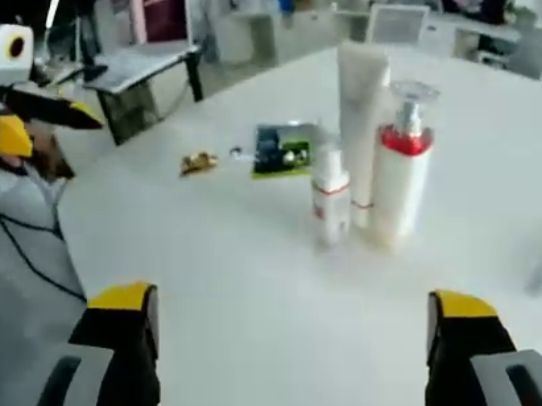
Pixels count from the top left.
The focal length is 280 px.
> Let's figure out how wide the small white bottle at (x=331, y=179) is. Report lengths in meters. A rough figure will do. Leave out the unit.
0.03
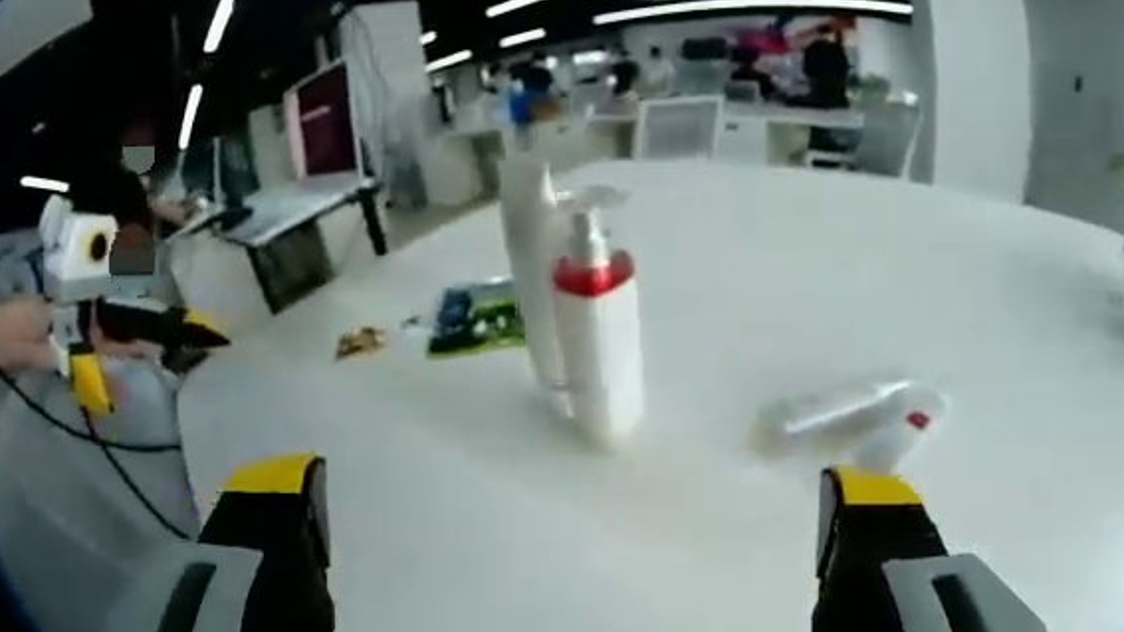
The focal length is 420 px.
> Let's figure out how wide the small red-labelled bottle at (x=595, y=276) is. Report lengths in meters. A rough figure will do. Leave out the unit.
0.05
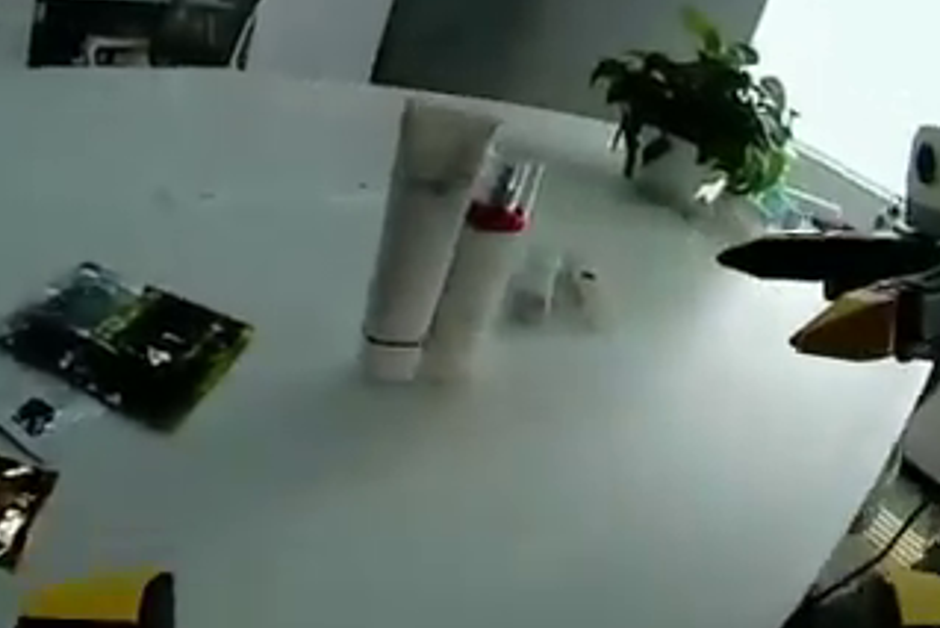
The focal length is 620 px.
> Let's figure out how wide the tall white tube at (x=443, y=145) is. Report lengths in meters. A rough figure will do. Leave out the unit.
0.04
